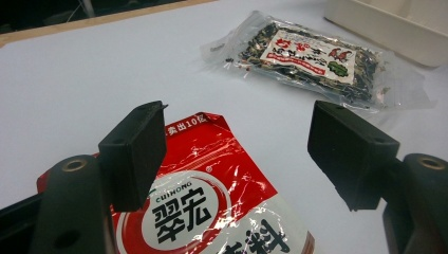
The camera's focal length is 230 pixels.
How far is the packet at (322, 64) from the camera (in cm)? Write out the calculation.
True size ≈ 24.8 cm
Opposite edges: (227, 36), (405, 90)
Size in the image = √((405 - 227)² + (90 - 36)²) = 186 px
Depth = focal length · true size / size in the image = 230 · 24.8 / 186 = 30.7 cm
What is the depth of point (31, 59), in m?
0.291
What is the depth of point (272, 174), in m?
0.205
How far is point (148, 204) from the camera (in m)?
0.171
